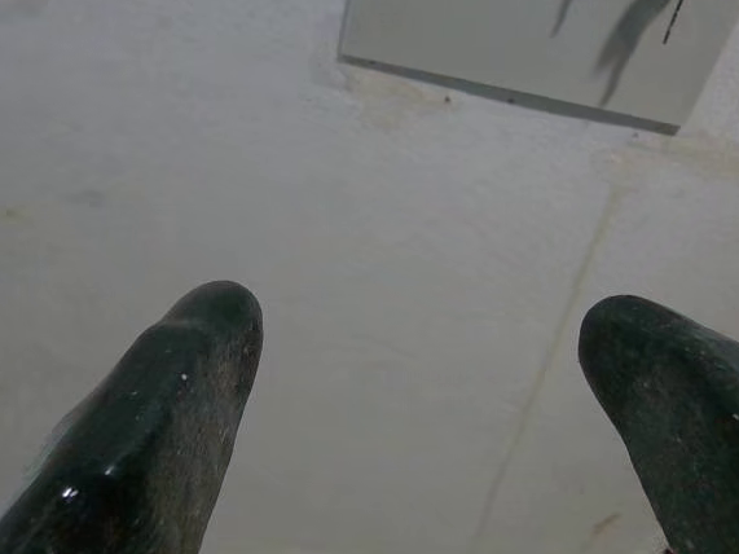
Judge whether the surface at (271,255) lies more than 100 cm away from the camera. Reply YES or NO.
NO.
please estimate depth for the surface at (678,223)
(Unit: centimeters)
About 49.1 cm.
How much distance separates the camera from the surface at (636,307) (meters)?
About 0.090 m.
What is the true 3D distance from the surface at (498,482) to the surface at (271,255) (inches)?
About 16.6 in.
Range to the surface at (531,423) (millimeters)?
About 619 mm.
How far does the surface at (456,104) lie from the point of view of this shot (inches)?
About 16.8 in.
